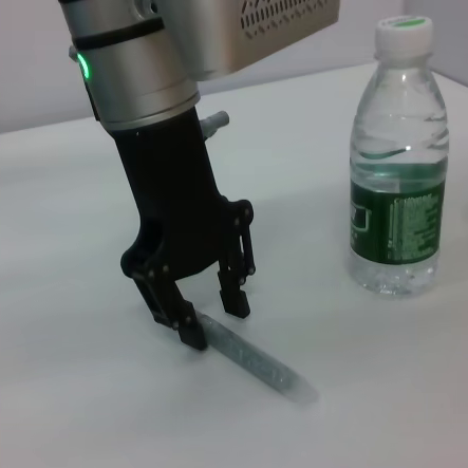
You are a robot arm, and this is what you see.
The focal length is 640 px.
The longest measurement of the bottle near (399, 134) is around 17.8 centimetres.
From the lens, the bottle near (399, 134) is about 38.5 centimetres away.
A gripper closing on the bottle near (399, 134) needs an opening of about 5.7 centimetres.
